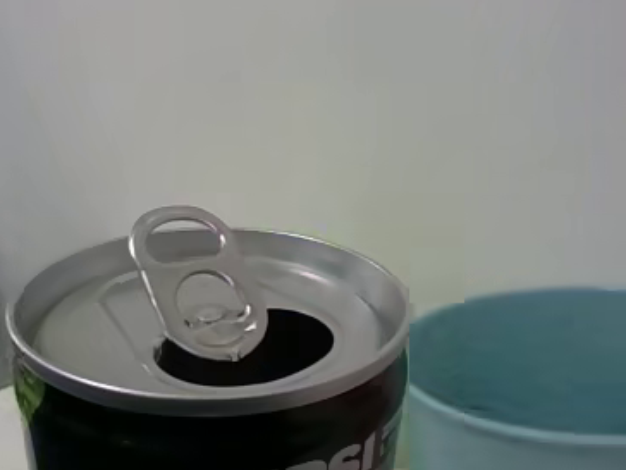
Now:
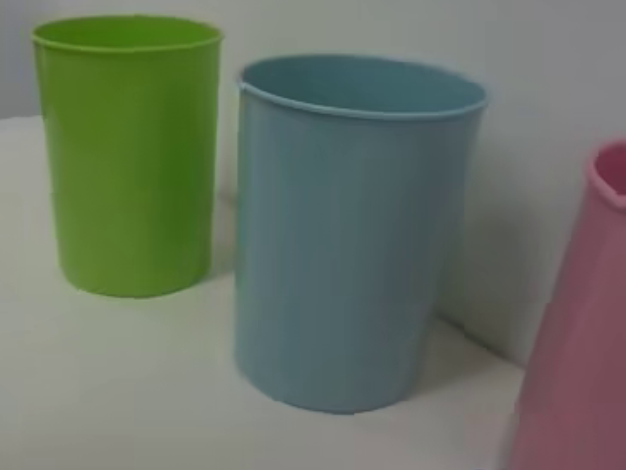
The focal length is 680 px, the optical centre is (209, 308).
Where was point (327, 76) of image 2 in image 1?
[496, 321]
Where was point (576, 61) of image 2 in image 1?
out of view
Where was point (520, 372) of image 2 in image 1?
out of view
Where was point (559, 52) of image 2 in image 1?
out of view
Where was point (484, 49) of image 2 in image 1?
out of view
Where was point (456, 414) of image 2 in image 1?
out of view
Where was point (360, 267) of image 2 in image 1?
out of view
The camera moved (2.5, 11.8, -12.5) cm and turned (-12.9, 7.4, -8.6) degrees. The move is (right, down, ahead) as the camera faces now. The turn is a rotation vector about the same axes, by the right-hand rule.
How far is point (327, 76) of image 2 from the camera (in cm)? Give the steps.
Match in image 1: (496, 321)
Lens distortion: small
Corrected for the turn = (496, 321) rotated by (12.9, -7.4, 8.6) degrees = (407, 205)
Parallax in y = 205 - 76 = 129 px
Pixels from centre = 205 - 308 = -103 px
Depth = (focal length · move down - pixels from centre · move ahead) / parallax = (680 · 11.8 - (-103) · (-12.5)) / 129 = (8024 - 1287.5) / 129 = 6736.5 / 129 = 52.2 cm
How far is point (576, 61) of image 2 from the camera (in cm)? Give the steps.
Match in image 1: out of view, so can't triangulate
Depth by eye ≈ 45.8 cm
